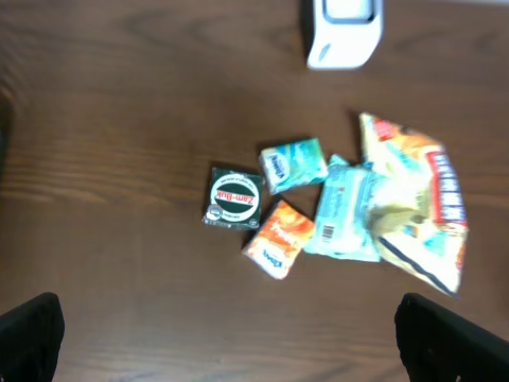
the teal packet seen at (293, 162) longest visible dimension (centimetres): 7
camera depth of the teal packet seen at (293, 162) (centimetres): 41
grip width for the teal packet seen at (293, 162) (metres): 0.05
